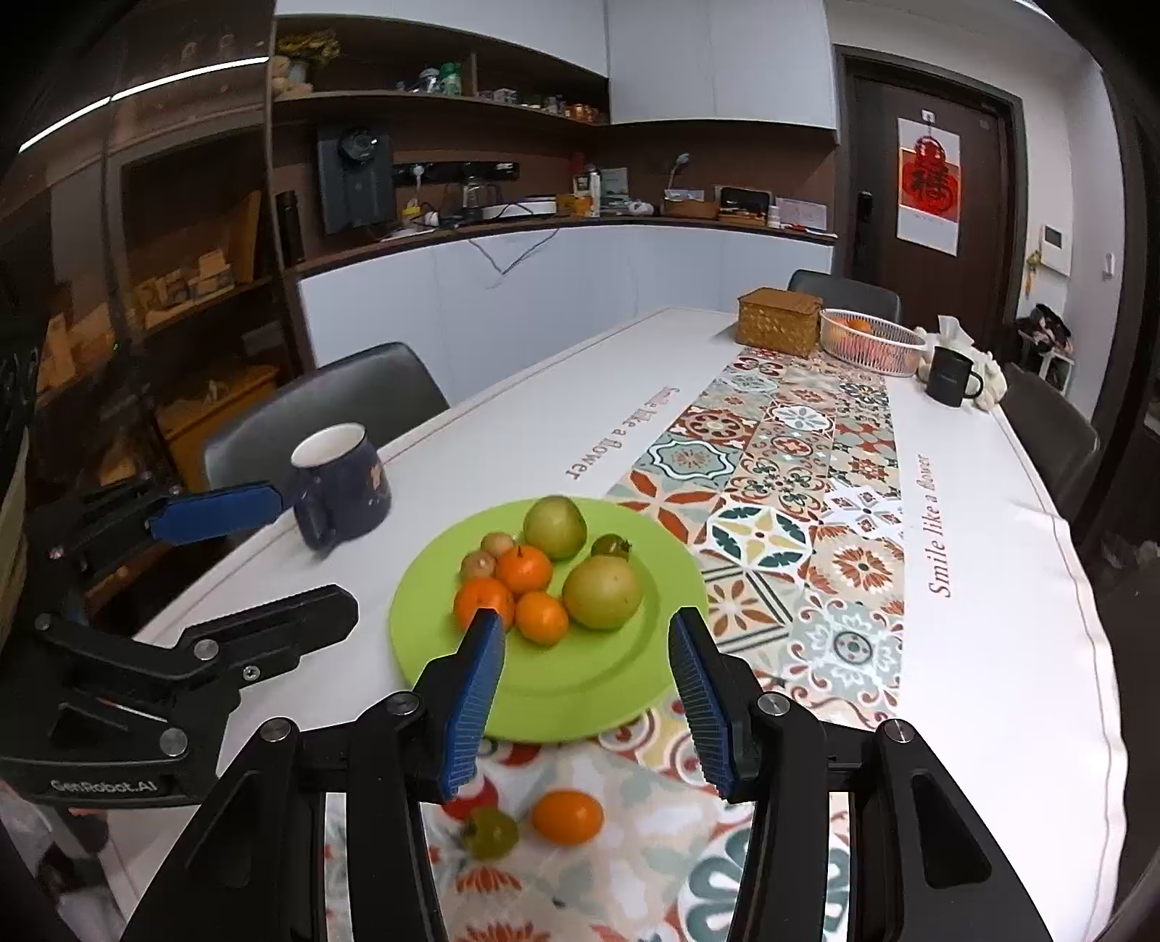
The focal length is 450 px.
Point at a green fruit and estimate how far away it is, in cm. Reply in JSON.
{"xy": [602, 596], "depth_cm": 27.1}
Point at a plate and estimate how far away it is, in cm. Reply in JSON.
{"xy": [578, 688], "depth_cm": 25.2}
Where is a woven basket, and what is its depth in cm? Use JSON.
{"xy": [775, 319], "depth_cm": 77.1}
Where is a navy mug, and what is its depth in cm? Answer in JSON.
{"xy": [340, 479], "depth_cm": 34.9}
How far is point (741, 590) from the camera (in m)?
0.320
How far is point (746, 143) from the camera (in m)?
1.502
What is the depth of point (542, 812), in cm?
17.7
